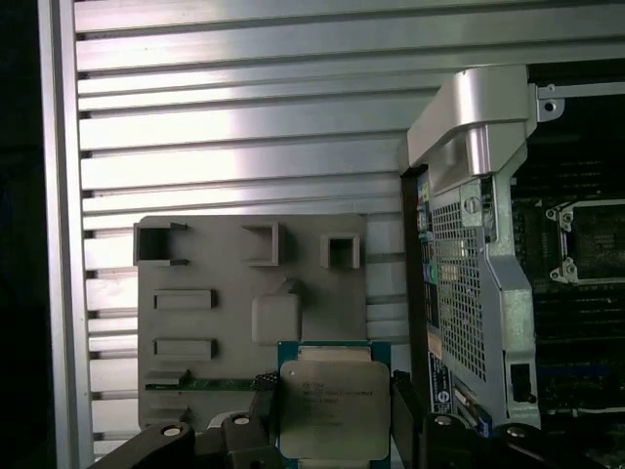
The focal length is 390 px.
The surface at <28, 275> is how far from the surface at <176, 373>?
117.3 cm.

Can you tell how far the surface at <176, 373> is from the camera?
36.0 cm.

From the camera, how far is the surface at <28, 275>?
123.4 cm.

Tell me how far it is between the surface at <297, 324> and the surface at <276, 339>.
1.5 cm.

